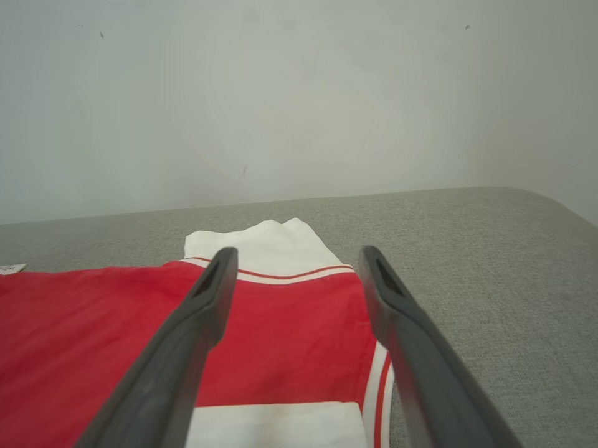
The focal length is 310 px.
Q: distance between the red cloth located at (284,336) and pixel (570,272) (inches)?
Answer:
9.4 inches
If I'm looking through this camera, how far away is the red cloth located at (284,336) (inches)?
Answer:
8.3 inches
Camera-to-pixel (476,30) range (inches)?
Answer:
15.7 inches
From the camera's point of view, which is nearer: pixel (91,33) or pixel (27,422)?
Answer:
pixel (27,422)
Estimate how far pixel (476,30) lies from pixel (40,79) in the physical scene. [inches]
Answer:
26.3 inches
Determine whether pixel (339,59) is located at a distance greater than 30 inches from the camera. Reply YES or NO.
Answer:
NO
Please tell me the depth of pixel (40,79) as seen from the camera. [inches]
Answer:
19.2 inches
